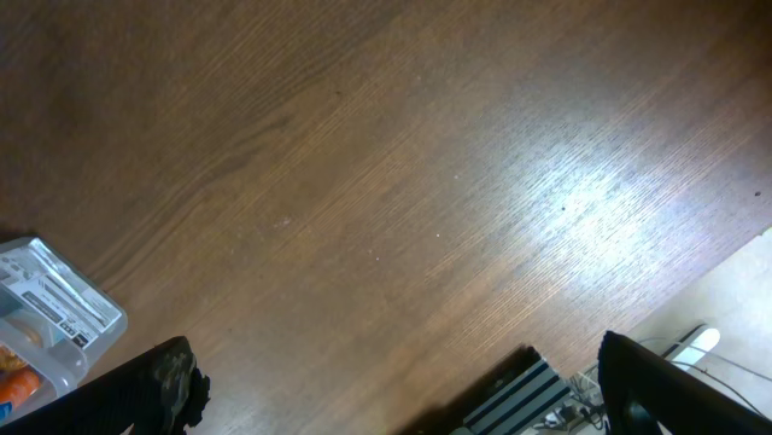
Question: In this picture, the container at pixel (x=63, y=320) is left of the gripper or right?
Answer: left

Question: What move in the gripper's own frame would carry the fingertips to the orange bottle at pixel (x=19, y=384)? A rough figure will do.
Answer: left 33 cm, down 22 cm and forward 19 cm

Question: Is it a move to the right to line the TCP up with the ribbed black strip at pixel (x=534, y=373)? Yes or no?
Answer: yes

